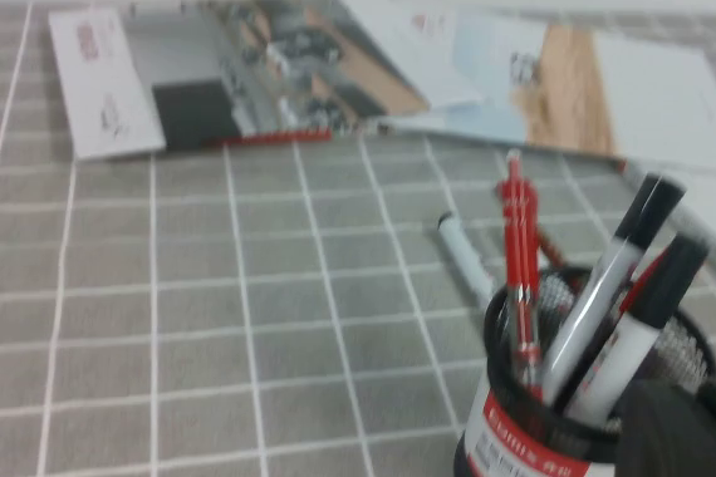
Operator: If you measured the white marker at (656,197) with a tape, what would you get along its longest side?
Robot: around 10 cm
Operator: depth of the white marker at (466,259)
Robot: around 45 cm
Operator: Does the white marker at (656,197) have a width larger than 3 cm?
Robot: no
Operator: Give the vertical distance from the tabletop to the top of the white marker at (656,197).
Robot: around 14 cm
